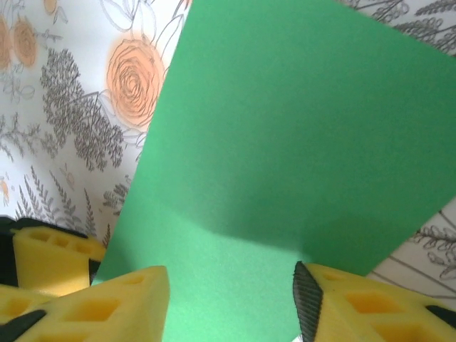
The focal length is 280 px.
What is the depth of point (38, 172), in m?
0.207
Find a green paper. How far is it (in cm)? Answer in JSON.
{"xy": [301, 139], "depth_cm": 9.0}
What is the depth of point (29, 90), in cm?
18.6
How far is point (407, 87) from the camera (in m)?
0.073
